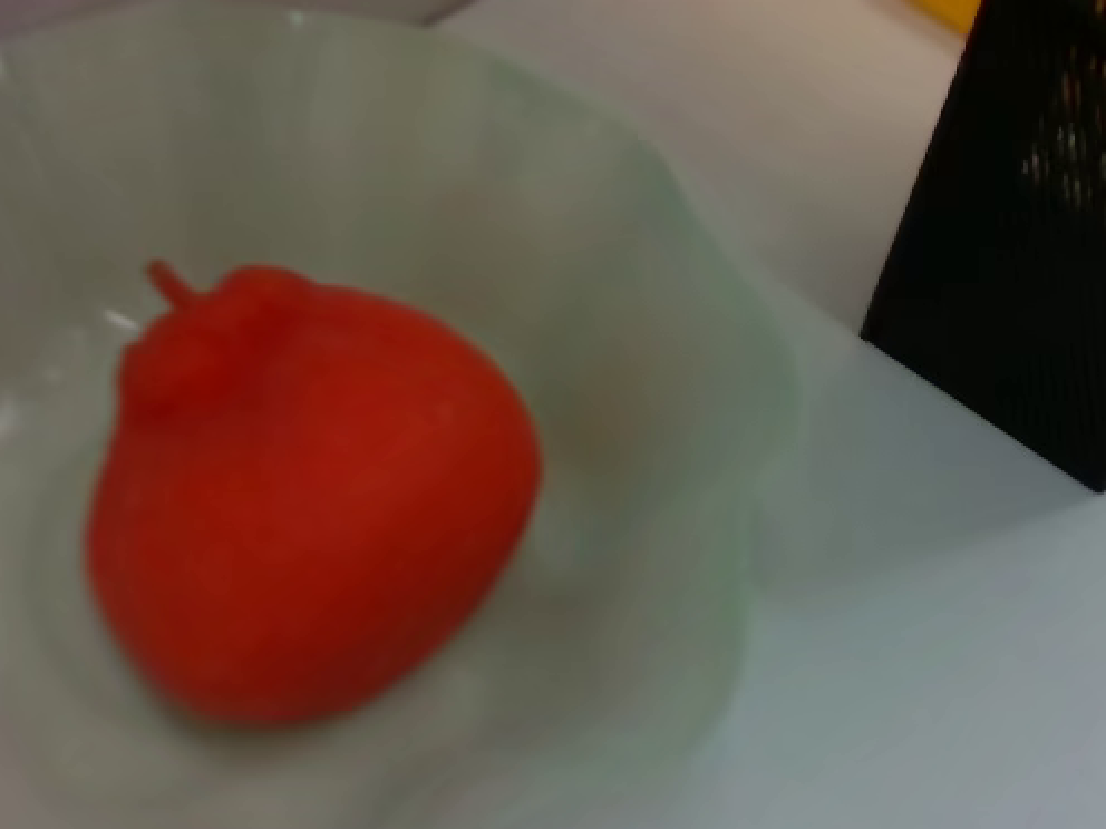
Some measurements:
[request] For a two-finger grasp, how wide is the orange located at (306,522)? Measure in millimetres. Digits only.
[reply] 76
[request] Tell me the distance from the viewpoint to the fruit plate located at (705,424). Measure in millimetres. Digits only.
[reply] 284
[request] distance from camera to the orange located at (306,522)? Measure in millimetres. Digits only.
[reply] 236
